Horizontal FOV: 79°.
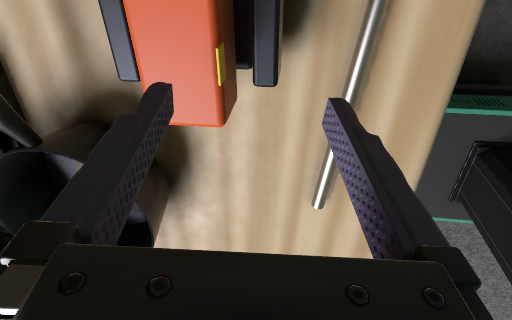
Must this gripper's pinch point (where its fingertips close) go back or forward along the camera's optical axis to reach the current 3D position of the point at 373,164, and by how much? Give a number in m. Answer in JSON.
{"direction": "back", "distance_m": 0.052}

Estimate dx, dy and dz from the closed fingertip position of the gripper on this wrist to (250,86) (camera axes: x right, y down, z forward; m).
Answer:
(-0.003, -0.045, 0.146)

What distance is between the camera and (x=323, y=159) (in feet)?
1.114

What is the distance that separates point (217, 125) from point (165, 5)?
8.3cm

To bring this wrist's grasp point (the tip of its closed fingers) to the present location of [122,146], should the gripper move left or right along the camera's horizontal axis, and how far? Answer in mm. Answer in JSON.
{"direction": "left", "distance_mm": 43}

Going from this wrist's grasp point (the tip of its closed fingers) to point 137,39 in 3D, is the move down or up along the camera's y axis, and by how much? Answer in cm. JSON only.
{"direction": "up", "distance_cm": 4.8}

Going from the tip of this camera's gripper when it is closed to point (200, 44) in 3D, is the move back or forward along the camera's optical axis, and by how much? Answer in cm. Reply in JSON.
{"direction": "forward", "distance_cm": 2.9}

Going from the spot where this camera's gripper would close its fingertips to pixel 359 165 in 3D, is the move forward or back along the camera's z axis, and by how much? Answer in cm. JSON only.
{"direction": "back", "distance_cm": 4.9}

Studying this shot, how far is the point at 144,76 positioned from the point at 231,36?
0.069 meters

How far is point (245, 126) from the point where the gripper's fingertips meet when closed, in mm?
173

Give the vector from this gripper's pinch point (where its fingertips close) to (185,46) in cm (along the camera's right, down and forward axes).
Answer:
(-4.2, -4.3, 3.1)

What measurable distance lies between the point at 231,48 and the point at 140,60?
0.065 m

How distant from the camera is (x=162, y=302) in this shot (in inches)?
2.11

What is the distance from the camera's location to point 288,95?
312 mm

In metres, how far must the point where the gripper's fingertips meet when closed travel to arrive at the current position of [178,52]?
0.070

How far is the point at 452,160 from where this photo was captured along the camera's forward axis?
879 millimetres

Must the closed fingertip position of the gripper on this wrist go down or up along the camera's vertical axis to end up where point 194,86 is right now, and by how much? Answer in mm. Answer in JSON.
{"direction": "up", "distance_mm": 21}

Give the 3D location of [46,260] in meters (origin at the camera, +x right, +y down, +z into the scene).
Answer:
(-0.045, 0.022, 0.067)

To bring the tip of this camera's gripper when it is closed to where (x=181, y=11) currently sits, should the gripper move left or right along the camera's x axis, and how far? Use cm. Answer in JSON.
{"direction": "left", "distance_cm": 4.2}

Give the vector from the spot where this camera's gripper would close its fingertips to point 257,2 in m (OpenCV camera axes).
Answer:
(0.004, -0.077, 0.044)
